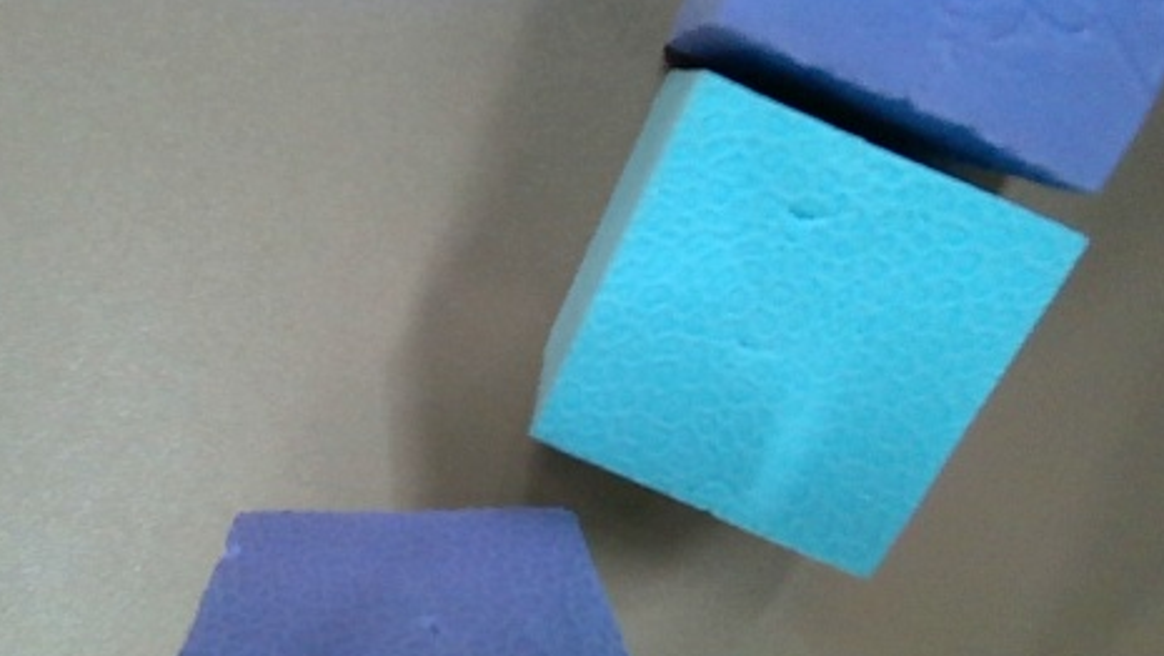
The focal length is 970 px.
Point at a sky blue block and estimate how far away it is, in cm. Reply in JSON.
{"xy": [799, 306], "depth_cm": 14.3}
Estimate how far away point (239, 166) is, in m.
0.192
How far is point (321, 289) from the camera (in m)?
0.201
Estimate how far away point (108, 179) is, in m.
0.194
